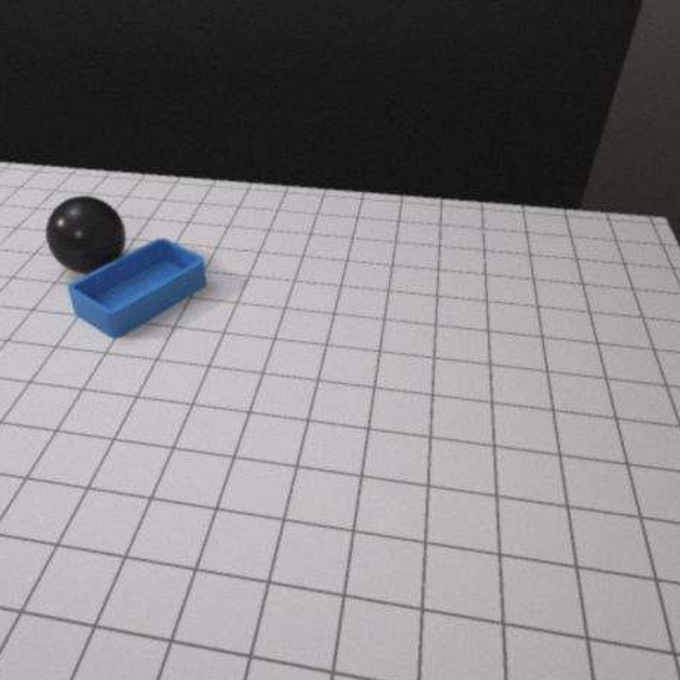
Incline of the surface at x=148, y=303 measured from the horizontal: 89°
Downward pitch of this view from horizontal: 39°
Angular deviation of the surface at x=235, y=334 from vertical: 90°
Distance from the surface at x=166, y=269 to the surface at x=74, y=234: 71 mm
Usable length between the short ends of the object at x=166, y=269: 81 mm
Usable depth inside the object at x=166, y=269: 17 mm
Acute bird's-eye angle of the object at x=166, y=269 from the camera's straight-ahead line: 35°
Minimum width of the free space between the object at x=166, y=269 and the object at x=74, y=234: 6 mm
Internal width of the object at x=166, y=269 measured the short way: 43 mm
